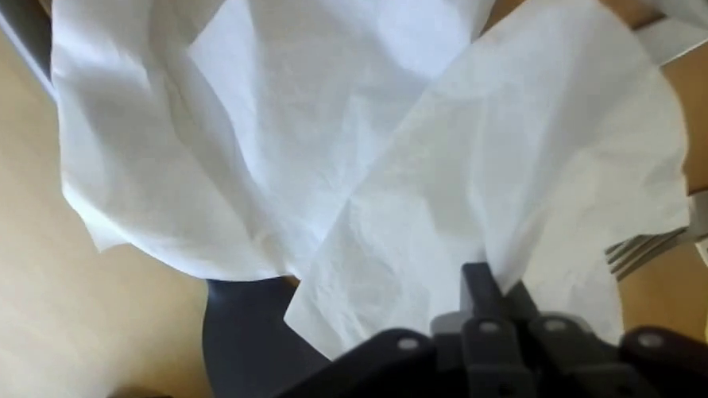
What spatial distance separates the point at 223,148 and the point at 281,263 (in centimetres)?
7.4

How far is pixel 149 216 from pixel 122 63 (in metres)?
0.077

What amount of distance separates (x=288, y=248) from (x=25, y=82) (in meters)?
0.164

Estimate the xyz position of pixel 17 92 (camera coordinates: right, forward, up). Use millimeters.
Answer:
(-179, 327, 56)

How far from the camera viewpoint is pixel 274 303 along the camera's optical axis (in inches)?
13.75

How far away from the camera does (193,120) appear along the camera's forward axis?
314 millimetres

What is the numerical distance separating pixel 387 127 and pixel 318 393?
0.656ft

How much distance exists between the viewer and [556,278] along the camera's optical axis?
0.158 meters

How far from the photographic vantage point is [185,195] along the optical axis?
31.8cm

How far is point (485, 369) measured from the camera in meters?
0.102

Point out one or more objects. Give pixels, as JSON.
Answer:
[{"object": "paper towel", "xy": [432, 213]}]

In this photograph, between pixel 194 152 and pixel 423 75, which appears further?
pixel 194 152

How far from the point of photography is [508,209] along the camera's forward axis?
0.512ft

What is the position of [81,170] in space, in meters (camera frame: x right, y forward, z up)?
(-0.131, 0.291, 0.013)

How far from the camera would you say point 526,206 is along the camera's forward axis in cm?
15.3

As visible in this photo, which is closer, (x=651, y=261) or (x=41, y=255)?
(x=651, y=261)

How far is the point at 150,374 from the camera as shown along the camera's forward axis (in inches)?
15.51

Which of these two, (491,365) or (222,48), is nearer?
(491,365)
